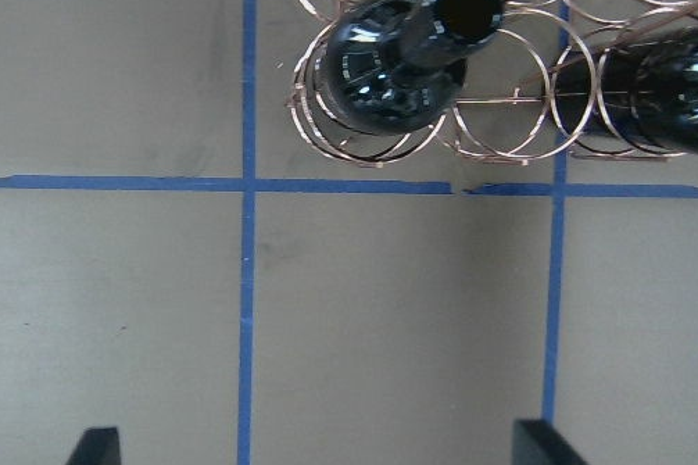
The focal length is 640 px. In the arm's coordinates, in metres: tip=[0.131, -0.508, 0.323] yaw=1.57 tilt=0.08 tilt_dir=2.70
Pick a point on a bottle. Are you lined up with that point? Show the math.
Bottle: pixel (392, 68)
Where the gripper would land: (266, 271)
Offset right in the image ≈ 0.052 m
Offset up in the image ≈ 0.115 m
Image right, in the arm's axes = (cos(yaw), sin(yaw)) = (cos(1.57), sin(1.57)) = (0.001, 1.000)
Image up, in the arm's axes = (-sin(yaw), cos(yaw)) = (-1.000, 0.001)
Move = offset right × image right + offset up × image up = 0.052 × (0.001, 1.000) + 0.115 × (-1.000, 0.001) = (-0.115, 0.052) m
Target = tip + move = (0.131, -0.508) + (-0.115, 0.052) = (0.016, -0.456) m
Length of the move = √((-0.115)² + 0.052²) = 0.126 m
Lined up (within 0.02 m)? 0.126 ≥ 0.02, so no
